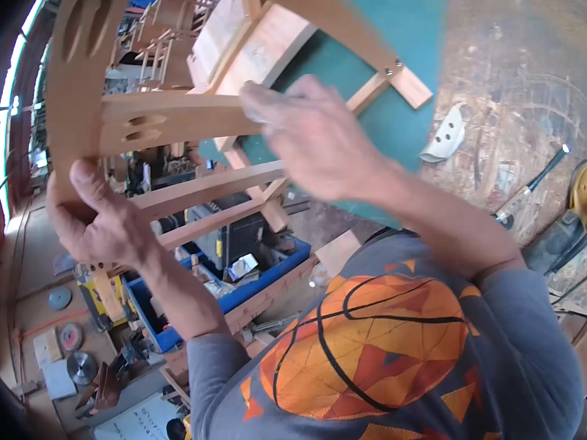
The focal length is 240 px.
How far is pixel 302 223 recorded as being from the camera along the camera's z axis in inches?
66.42

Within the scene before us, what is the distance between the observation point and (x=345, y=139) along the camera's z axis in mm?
178

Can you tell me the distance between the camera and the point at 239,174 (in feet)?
1.184

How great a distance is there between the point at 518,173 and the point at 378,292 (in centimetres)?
33.5

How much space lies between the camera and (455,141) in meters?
0.315

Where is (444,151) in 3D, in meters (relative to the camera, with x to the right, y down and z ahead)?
(0.242, -0.113, 0.316)

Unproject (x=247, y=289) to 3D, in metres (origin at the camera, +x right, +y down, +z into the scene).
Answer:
(-0.245, 0.362, 1.194)

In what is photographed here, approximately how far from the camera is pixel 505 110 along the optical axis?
10.00 inches

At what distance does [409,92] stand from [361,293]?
318 millimetres

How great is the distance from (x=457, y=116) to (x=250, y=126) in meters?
0.351

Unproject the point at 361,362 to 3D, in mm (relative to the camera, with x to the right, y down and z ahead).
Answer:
(54, 123, 169)

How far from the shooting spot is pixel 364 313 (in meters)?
0.253

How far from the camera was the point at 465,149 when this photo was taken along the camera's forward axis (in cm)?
32.5

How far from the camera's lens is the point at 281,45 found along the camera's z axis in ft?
1.163

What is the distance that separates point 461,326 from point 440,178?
31.2 cm

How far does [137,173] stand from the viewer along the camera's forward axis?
5.778ft
